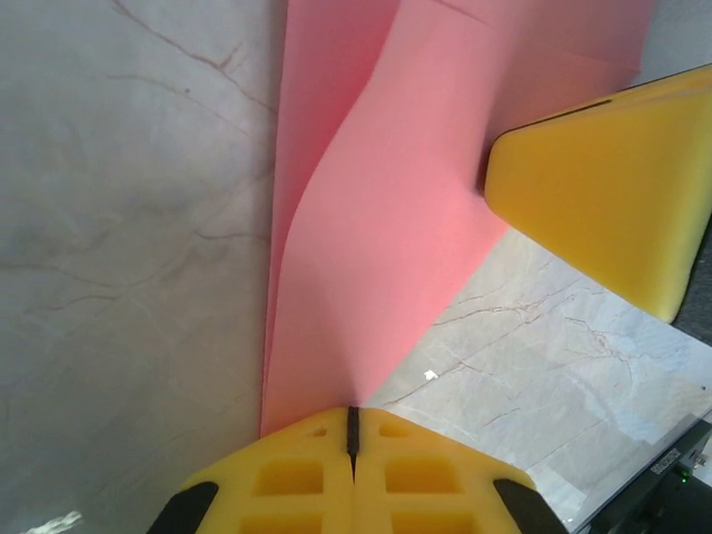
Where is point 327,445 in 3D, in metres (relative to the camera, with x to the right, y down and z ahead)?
(-0.004, 0.030, 0.073)

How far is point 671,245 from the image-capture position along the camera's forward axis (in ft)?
0.206

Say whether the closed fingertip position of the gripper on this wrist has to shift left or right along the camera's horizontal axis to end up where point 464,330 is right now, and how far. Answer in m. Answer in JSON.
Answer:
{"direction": "right", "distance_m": 0.028}

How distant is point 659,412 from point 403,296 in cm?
28.3

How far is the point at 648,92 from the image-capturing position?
73 millimetres

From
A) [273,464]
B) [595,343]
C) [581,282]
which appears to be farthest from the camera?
[595,343]

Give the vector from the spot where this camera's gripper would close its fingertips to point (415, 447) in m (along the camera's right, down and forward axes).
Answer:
(0.010, -0.006, -0.021)

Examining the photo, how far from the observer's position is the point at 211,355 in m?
0.069

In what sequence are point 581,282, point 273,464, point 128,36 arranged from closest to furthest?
point 128,36 < point 273,464 < point 581,282

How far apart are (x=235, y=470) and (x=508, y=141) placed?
0.074 metres

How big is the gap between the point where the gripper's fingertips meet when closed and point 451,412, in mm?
39

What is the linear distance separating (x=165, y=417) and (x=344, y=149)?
0.165 ft

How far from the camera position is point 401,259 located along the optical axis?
0.273 ft

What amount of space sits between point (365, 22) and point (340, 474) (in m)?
0.065

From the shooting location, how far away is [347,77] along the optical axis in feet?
0.207

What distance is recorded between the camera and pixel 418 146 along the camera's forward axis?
7.6cm

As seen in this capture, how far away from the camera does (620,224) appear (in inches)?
2.65

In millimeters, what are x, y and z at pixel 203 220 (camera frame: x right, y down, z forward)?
(-20, -7, 60)

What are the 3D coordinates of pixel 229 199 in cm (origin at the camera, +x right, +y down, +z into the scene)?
(-1.7, -1.0, 6.1)

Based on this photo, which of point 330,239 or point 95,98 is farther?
point 330,239

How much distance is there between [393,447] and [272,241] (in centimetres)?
3.9

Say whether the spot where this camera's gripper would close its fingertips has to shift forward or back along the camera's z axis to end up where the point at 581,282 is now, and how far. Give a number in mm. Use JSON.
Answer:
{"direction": "forward", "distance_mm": 46}

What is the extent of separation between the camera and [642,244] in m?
0.065

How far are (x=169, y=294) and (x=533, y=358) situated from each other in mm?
117

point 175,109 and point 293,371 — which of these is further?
point 293,371

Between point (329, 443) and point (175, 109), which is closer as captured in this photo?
point (175, 109)

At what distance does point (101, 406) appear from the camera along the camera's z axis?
61mm
